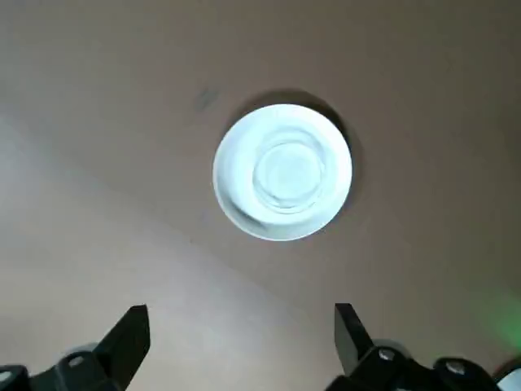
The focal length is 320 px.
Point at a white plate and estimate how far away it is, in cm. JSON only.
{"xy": [282, 167], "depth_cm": 42.9}
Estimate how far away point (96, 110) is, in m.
0.40
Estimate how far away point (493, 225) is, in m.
0.47
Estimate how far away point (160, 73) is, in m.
0.39
